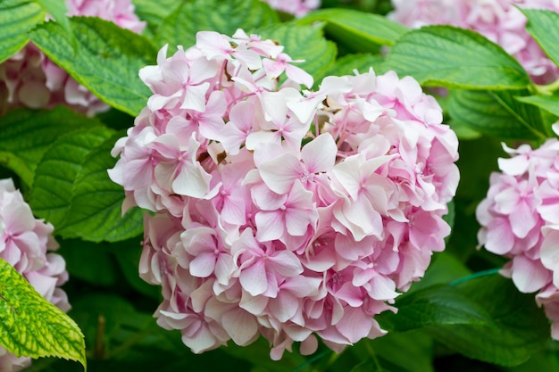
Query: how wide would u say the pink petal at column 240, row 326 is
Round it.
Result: approximately 2cm
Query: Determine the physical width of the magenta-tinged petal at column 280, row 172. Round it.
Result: approximately 2cm
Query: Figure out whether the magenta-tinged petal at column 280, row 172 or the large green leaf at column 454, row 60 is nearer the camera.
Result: the magenta-tinged petal
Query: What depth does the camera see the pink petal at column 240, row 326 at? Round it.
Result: approximately 62cm
